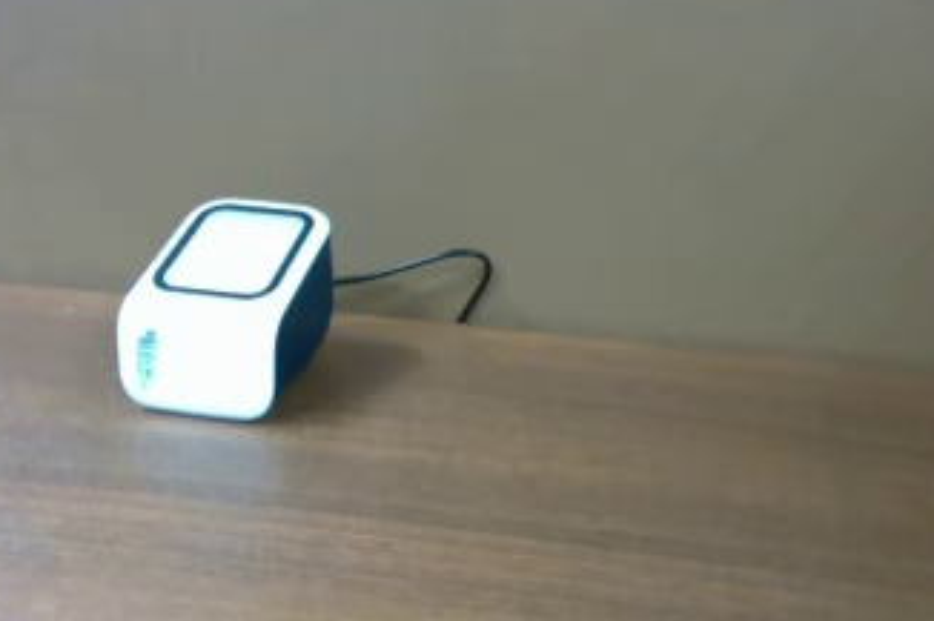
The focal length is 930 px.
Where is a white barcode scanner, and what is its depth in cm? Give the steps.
Pixel: (224, 307)
Endpoints: (121, 310), (330, 310)
Span in pixels = 330 - 121 = 209 px
True span ≈ 11.1 cm
Depth = focal length * true span / span in pixels = 930 * 11.1 / 209 = 49.4 cm
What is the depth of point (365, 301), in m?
0.66
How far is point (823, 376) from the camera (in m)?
0.62
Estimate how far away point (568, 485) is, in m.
0.48
